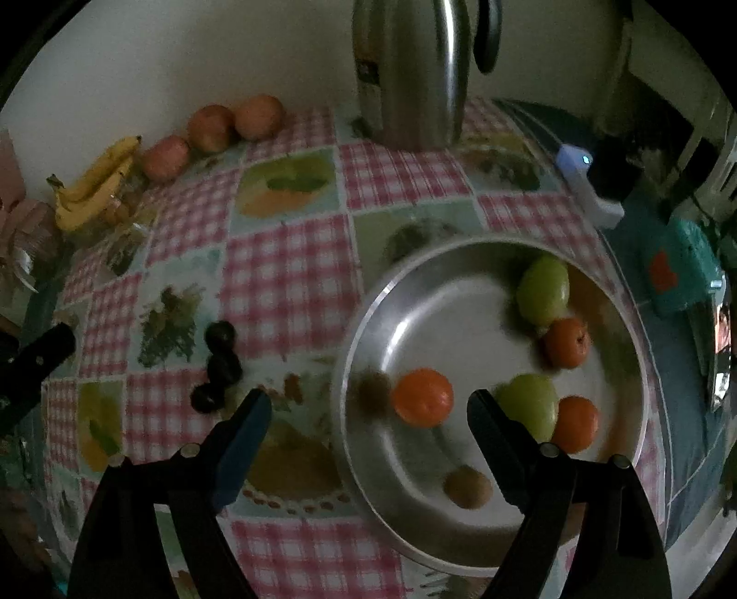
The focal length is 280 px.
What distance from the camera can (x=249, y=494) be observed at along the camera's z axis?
0.162 m

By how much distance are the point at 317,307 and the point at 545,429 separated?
18.0 cm

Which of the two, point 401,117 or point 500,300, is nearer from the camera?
point 500,300

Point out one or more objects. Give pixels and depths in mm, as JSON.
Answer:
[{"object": "bowl", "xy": [364, 332], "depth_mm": 171}, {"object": "tablecloth", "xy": [286, 272], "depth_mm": 228}]

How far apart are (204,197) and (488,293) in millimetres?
328

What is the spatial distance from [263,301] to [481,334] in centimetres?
17.1

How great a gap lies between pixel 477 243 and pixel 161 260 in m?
0.318

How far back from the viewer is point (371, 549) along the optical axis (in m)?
0.142

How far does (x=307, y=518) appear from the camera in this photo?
15.5 cm

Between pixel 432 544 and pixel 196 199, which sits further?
pixel 196 199

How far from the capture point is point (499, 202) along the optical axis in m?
0.240

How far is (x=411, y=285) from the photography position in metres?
0.188

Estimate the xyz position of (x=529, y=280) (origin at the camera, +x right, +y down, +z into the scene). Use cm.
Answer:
(11.3, -2.5, 17.5)

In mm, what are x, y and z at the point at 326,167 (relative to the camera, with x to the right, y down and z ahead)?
(-45, -163, 276)

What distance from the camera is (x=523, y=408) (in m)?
0.142

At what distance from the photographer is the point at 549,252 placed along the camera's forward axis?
18.0 centimetres

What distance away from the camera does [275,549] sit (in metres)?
0.144

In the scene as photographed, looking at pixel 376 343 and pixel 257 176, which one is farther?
pixel 257 176
